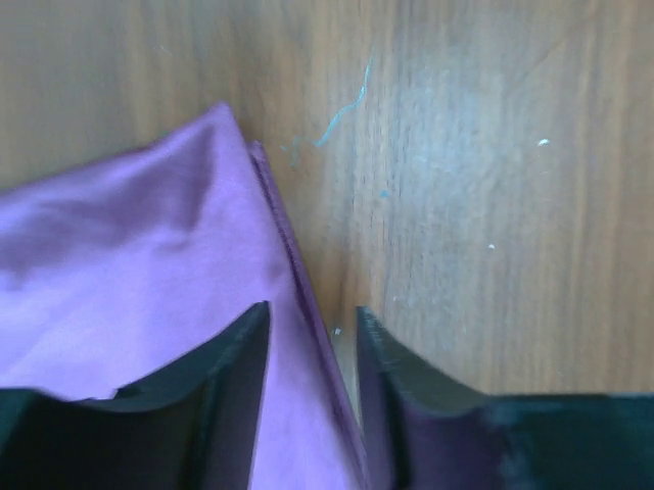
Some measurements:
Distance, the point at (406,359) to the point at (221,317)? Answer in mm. 111
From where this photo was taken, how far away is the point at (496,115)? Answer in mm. 169
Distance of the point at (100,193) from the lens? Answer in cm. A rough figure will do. 17
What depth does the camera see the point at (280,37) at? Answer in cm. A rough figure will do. 17
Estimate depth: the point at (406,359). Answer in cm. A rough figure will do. 9
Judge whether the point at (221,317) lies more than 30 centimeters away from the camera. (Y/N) N
